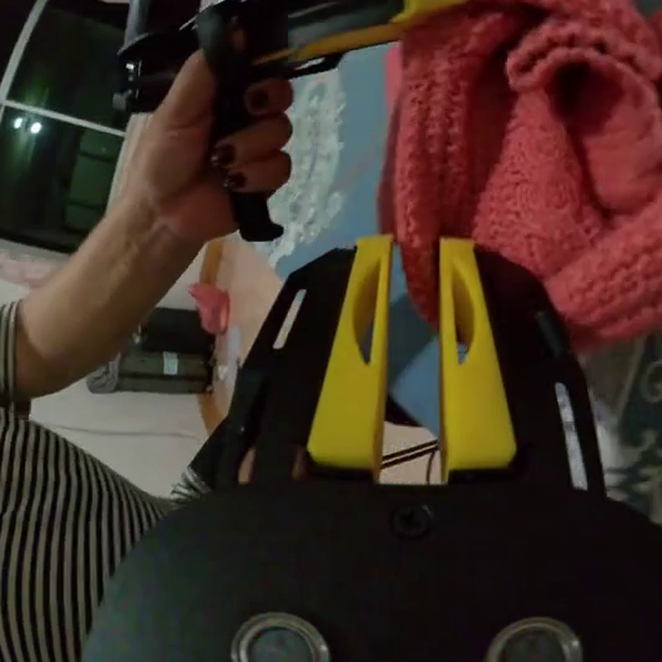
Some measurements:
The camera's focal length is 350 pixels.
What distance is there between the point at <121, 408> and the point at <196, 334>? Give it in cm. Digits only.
91.3
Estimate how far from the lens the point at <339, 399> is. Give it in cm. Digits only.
7.5
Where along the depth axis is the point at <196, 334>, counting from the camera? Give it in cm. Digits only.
306.1
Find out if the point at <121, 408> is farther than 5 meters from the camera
no
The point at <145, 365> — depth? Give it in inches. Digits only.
115.1
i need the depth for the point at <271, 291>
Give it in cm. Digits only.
218.7
